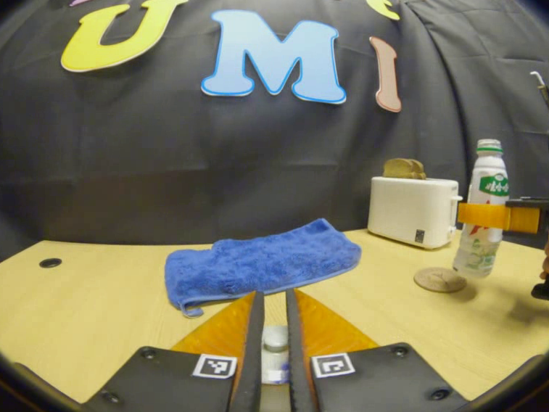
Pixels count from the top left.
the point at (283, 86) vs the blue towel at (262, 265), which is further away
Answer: point at (283, 86)
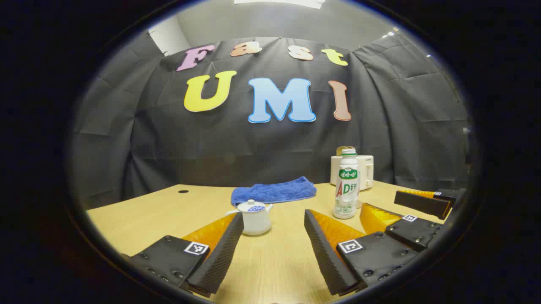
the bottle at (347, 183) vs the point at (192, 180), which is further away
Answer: point at (192, 180)
